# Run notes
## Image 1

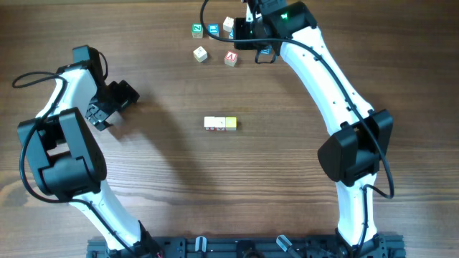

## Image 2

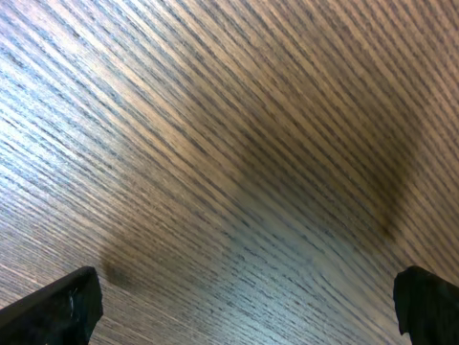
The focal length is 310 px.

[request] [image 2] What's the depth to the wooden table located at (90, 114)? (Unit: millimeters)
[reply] Estimated at 87 mm.
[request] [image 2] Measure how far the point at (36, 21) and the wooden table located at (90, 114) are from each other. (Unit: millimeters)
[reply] They're about 24 mm apart.
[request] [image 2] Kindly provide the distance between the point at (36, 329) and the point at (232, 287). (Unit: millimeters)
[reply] Roughly 59 mm in a straight line.
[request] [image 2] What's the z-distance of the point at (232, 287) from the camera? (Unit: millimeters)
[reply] 110 mm, roughly.
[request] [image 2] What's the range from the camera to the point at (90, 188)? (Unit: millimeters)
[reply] Somewhere near 96 mm.
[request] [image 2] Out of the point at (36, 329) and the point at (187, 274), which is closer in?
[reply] That's the point at (36, 329).
